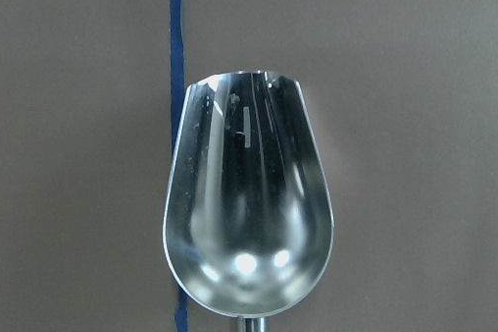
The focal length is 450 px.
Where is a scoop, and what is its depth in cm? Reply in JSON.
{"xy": [249, 218], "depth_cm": 28.1}
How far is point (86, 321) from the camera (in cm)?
30.7
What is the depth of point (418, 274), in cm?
28.9
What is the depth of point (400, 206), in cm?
29.1
